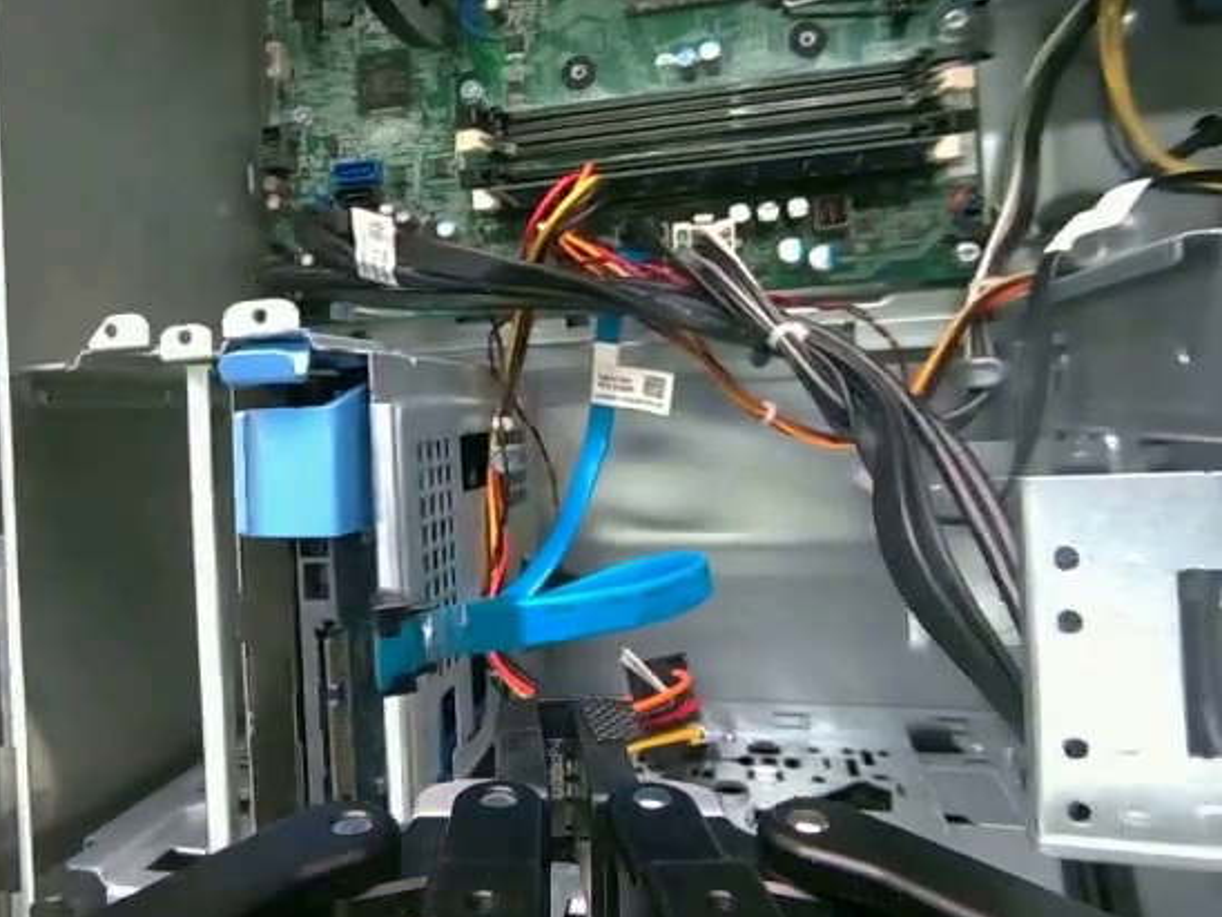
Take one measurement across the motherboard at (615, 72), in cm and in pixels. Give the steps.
Physical size ~ 23.9 cm
Opposite edges: (266, 72), (973, 72)
Size in pixels = 973 - 266 = 707 px
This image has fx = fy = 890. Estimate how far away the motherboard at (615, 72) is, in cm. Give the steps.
Distance from the camera = focal length * physical size / size in pixels = 890 * 23.9 / 707 = 30.1 cm
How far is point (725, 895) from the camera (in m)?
0.087
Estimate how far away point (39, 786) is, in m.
0.191
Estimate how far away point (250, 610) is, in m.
0.186
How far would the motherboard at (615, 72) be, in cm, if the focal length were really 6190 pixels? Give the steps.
Distance from the camera = focal length * physical size / size in pixels = 6190 * 23.9 / 707 = 209.3 cm
